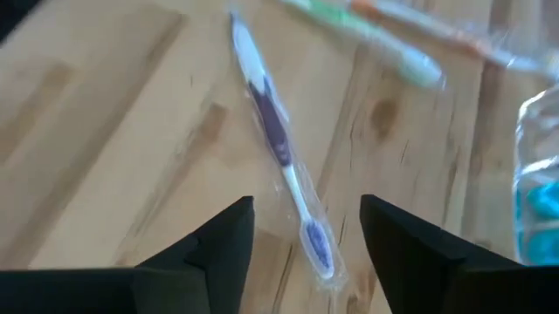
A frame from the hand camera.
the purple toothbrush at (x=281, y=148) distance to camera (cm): 17.5
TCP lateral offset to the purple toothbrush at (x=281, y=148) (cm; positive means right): -1.3
